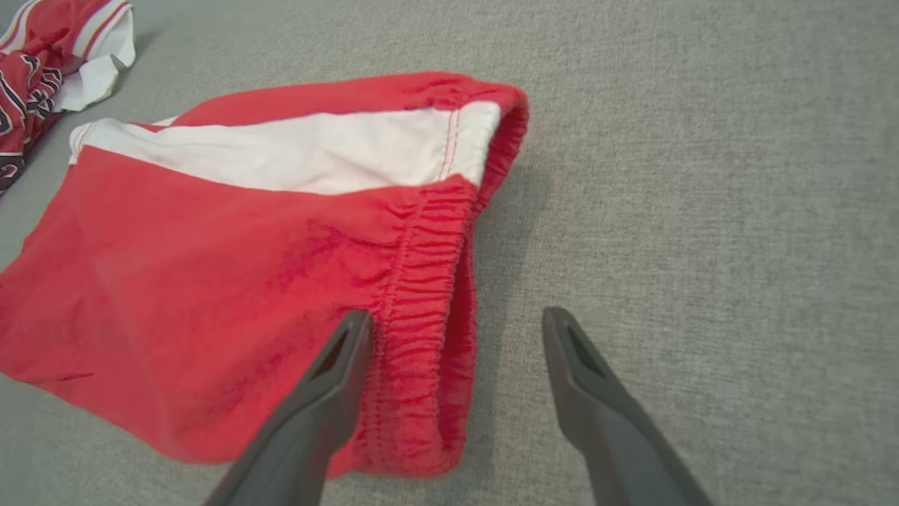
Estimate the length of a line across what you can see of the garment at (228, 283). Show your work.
True span ≈ 15.4 cm
Opposite edges: (193, 463), (266, 88)
Apparent span = √((266 − 193)² + (463 − 88)²) = 382 px
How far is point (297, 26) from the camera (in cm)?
26.8
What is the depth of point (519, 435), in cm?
11.9
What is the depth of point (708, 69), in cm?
14.3
